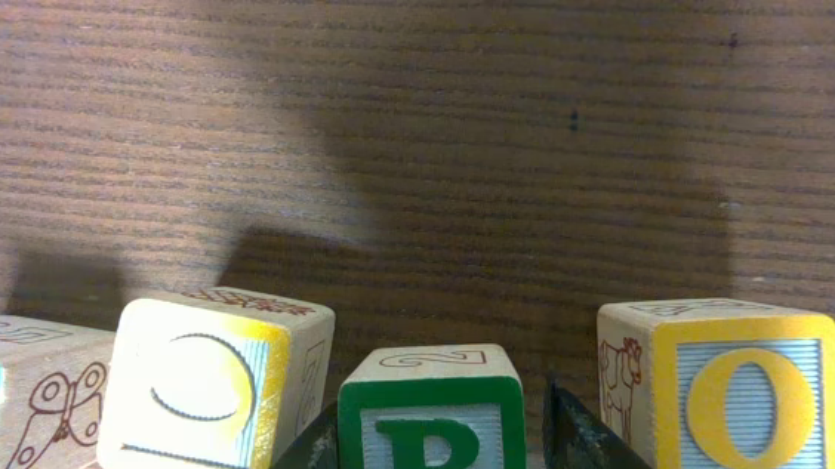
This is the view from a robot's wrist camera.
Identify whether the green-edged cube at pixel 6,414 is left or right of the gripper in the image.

Left.

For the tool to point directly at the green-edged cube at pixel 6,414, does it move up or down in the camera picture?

Up.

